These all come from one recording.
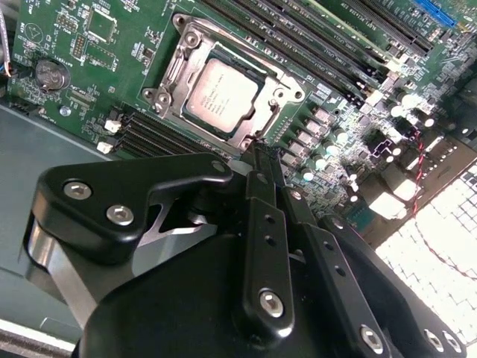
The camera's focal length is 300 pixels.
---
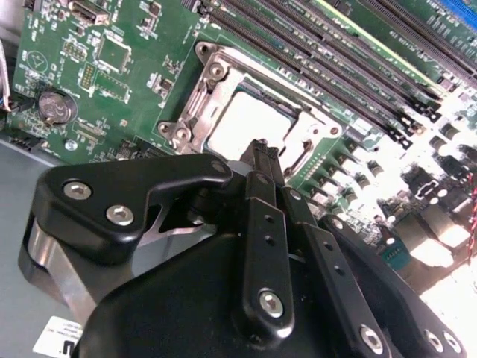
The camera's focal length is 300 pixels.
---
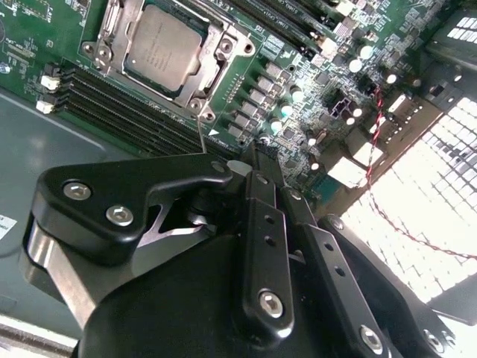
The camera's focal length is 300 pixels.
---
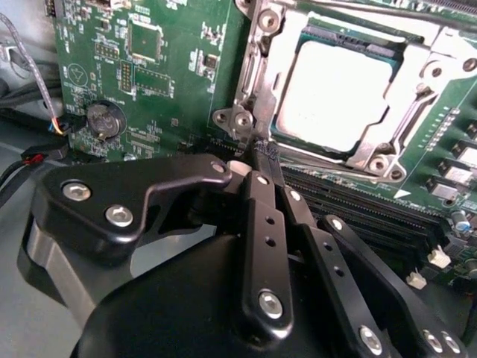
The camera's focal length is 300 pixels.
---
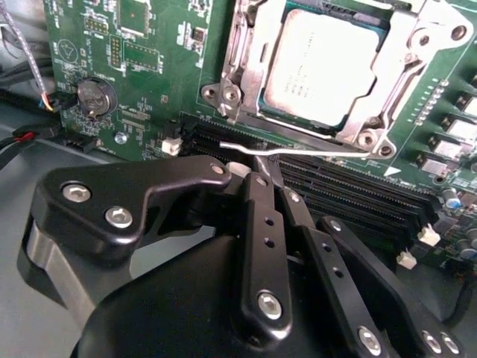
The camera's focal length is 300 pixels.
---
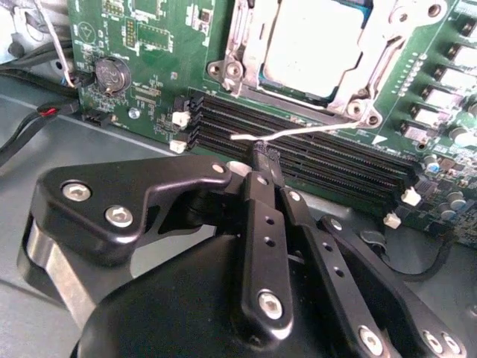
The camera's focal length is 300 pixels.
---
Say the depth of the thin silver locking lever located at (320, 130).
approximately 7.0 in
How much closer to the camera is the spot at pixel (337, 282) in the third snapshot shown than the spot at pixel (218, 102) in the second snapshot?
3.9 in
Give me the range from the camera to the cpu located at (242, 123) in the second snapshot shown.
approximately 7.1 in
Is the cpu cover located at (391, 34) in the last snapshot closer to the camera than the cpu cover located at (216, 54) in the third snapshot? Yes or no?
yes
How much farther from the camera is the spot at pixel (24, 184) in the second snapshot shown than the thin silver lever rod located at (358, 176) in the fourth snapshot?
1.2 in
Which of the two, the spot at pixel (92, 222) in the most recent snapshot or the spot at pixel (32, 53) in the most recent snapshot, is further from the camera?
the spot at pixel (32, 53) in the most recent snapshot
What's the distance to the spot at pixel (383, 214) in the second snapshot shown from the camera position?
approximately 8.7 in
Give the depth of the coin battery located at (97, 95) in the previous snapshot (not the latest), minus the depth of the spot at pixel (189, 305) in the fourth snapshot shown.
4.1 in
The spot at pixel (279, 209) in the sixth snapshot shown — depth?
approximately 4.7 in
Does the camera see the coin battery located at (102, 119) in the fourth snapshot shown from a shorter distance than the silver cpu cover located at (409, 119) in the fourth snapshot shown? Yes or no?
no
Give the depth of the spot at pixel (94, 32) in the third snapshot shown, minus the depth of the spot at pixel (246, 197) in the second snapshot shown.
3.6 in
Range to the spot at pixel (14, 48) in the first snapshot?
approximately 8.1 in
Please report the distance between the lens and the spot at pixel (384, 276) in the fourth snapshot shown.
approximately 3.7 in
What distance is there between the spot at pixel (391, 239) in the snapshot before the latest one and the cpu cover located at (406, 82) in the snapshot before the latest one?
approximately 3.6 in
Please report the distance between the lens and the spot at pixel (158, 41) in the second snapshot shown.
approximately 6.6 in
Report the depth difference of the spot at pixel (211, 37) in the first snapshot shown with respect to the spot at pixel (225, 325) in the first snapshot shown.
approximately 5.1 in
